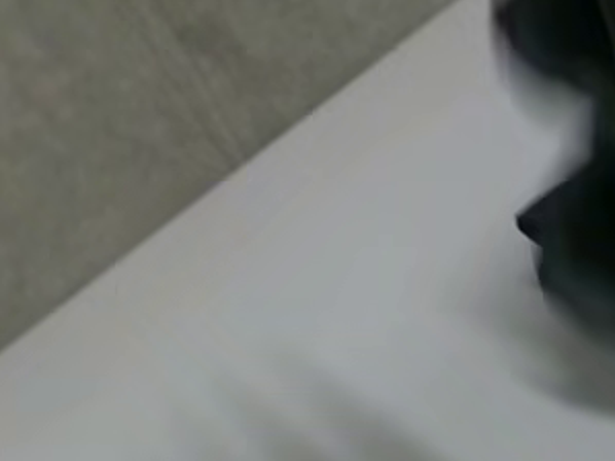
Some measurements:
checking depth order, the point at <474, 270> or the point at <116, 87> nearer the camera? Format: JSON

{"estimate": "point at <474, 270>"}

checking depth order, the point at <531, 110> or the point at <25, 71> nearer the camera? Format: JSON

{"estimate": "point at <531, 110>"}

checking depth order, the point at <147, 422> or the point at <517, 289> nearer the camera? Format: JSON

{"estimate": "point at <517, 289>"}

